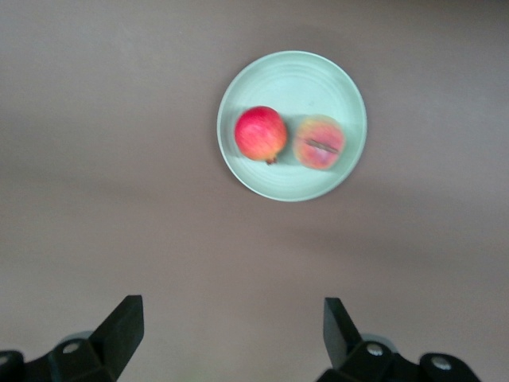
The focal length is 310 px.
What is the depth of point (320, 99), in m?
0.477
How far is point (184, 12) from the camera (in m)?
0.456
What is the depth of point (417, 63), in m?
0.461
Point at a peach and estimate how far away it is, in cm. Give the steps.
Pixel: (319, 141)
Edges: (307, 166), (329, 117)
Apparent size = √((329 - 307)² + (166 - 117)²) = 54 px
Actual size ≈ 7.6 cm
Depth = focal length · actual size / apparent size = 310 · 7.6 / 54 = 43.6 cm
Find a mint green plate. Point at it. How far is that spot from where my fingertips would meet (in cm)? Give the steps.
Where the fingertips would meet: pixel (236, 304), depth ≈ 16.4 cm
Mint green plate: pixel (301, 83), depth ≈ 47.1 cm
Ahead = object depth - fingertip depth = 47.1 - 16.4 = 30.7 cm
Right of the fingertips ≈ 7.9 cm
Down from the fingertips ≈ -22.6 cm
Total distance = √(ahead² + right² + down²) = √(30.7² + 7.9² + (-22.6)²) = 38.9 cm
